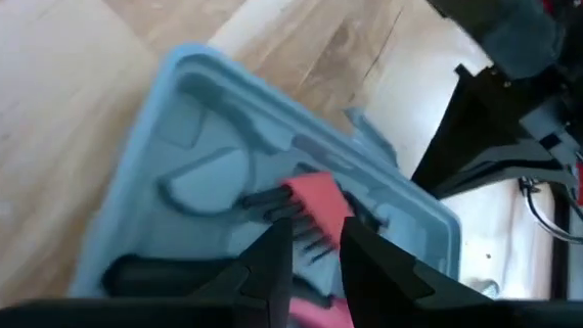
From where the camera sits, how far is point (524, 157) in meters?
0.166

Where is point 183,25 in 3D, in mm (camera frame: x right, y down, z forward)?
(-40, -51, 122)

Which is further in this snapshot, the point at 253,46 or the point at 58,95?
the point at 253,46

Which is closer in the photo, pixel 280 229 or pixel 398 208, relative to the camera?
pixel 280 229

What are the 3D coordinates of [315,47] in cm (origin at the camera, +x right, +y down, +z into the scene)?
(1.2, -6.0, 17.2)

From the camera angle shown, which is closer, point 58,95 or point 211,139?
point 58,95

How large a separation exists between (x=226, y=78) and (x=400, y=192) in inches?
4.31

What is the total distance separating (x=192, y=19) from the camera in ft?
0.409

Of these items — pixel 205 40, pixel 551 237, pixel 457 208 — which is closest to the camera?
pixel 205 40

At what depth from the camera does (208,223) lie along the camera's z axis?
0.370 ft

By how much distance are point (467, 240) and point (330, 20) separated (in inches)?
8.59

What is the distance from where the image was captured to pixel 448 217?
0.195 metres

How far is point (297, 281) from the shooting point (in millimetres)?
120

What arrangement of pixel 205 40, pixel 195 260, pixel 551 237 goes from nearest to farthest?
pixel 195 260 < pixel 205 40 < pixel 551 237

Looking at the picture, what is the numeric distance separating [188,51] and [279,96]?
1.42 inches

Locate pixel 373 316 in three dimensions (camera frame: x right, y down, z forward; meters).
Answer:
(0.019, 0.035, 0.075)

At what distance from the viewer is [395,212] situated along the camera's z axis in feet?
0.599

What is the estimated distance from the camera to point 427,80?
260 millimetres

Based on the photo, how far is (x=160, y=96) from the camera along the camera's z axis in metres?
0.097

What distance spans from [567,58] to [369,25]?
0.105 metres

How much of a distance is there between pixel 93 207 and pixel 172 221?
0.023 meters

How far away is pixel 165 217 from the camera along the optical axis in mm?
105
